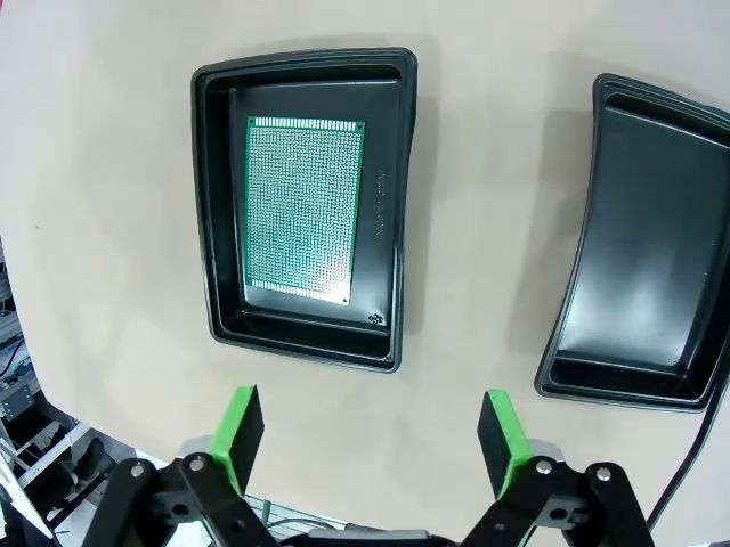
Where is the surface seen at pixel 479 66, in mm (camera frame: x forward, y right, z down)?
(207, 66, -125)

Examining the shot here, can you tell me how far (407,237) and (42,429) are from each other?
2672 millimetres

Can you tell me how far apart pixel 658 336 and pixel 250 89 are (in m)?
0.32

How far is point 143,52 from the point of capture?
25.0cm

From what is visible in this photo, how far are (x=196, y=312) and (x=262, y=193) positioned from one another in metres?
0.12

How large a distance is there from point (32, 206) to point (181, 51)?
26.4 cm

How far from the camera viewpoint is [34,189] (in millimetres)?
327

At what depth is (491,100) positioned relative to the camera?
213 mm

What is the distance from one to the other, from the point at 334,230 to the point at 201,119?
0.11 m

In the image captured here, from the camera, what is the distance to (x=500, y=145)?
220mm

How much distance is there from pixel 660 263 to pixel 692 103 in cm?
10.6

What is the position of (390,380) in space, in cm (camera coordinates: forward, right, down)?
(29.1, 1.9, 7.1)

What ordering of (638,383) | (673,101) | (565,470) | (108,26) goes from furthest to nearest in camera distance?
1. (108,26)
2. (638,383)
3. (673,101)
4. (565,470)

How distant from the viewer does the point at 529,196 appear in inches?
8.89

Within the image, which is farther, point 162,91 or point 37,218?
point 37,218

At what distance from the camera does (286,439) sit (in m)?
0.34

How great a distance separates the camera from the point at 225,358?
324 millimetres

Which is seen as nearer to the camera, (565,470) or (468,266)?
(565,470)

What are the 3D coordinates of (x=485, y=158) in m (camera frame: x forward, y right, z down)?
(0.225, 0.071, -0.073)

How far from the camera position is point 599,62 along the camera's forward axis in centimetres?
18.7

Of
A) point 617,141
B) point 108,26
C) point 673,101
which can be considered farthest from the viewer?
point 108,26

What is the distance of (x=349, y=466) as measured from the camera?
0.33 metres

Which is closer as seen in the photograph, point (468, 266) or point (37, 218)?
point (468, 266)
